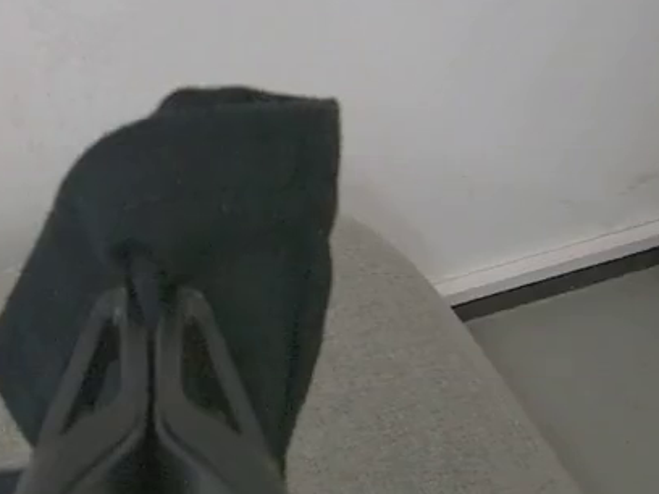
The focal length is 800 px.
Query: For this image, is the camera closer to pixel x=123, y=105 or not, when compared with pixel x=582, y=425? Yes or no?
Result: yes
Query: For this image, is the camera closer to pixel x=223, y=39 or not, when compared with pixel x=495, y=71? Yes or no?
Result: yes
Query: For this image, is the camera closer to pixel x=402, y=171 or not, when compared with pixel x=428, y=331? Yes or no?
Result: no
